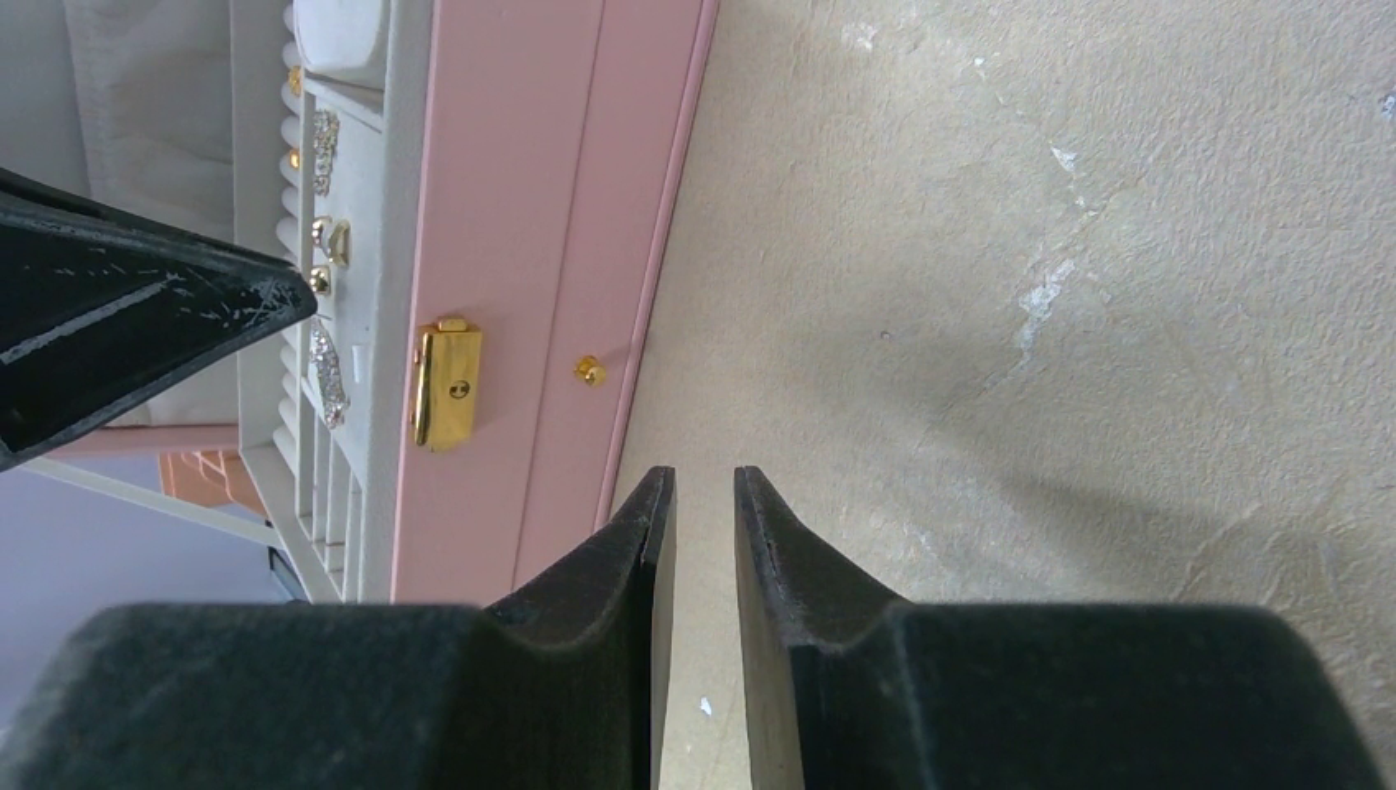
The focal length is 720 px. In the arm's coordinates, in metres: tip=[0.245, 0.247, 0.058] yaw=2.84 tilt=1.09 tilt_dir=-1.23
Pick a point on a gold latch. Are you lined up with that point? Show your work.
Gold latch: at (445, 384)
Spot straight below the gripper: (847, 453)
Error right in the image ≈ -0.076 m
Error up in the image ≈ 0.017 m
Image right, in the arm's axes = (cos(yaw), sin(yaw)) = (cos(2.84), sin(2.84)) = (-0.955, 0.297)
Image up, in the arm's axes = (-sin(yaw), cos(yaw)) = (-0.297, -0.955)
Move = error right × image right + error up × image up = -0.076 × (-0.955, 0.297) + 0.017 × (-0.297, -0.955) = (0.068, -0.039) m
Goal = tip + move = (0.245, 0.247) + (0.068, -0.039) = (0.313, 0.208) m
Distance to move = √(0.068² + (-0.039)²) = 0.078 m
Lined up (within 0.02 m)? 0.078 ≥ 0.02, so no
